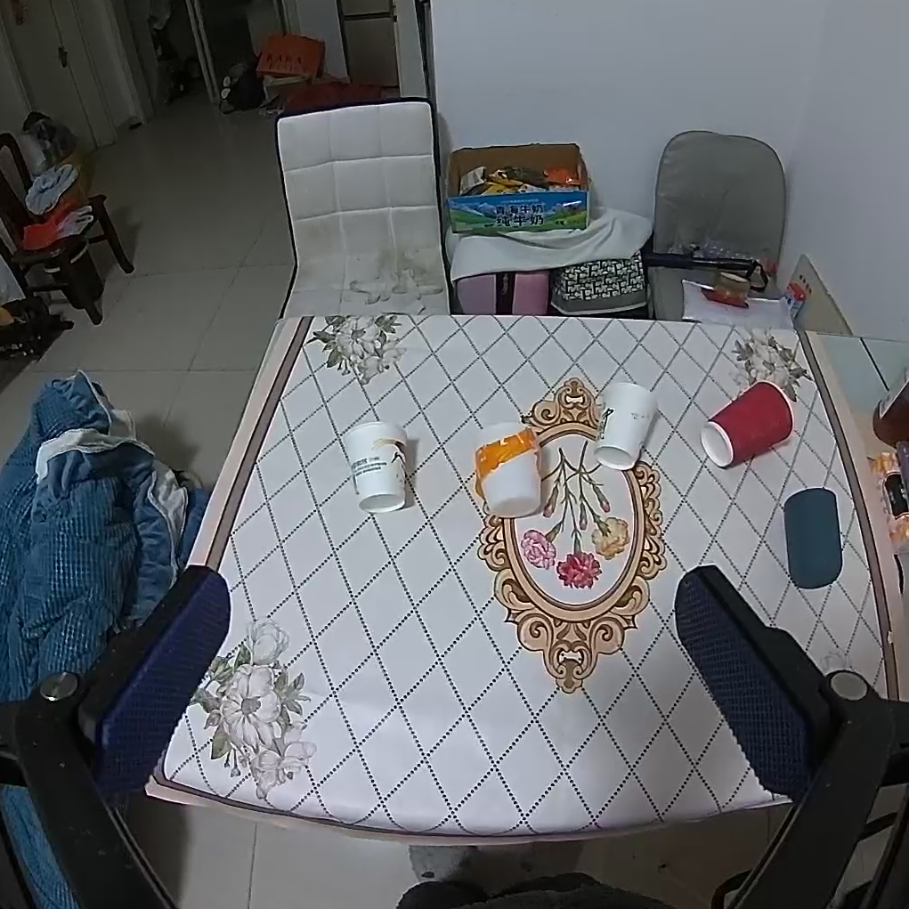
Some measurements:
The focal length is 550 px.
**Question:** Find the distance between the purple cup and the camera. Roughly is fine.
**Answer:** purple cup not found

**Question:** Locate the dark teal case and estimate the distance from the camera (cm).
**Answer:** (812, 539), 52 cm

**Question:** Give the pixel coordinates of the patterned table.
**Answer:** (355, 677)

